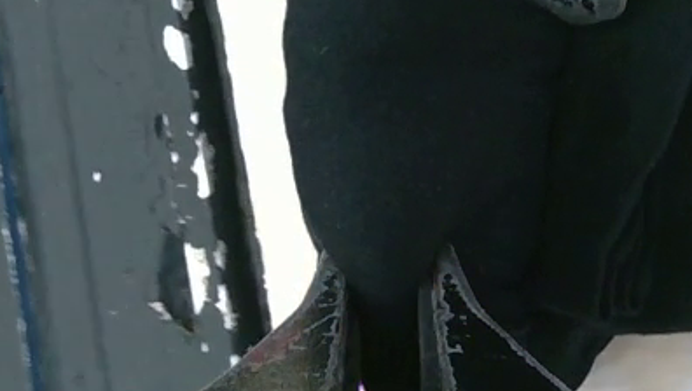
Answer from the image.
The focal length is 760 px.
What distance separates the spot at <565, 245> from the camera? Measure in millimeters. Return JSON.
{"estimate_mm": 144}
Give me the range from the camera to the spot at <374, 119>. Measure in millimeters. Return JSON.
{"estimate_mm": 133}
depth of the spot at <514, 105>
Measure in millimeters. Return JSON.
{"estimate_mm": 142}
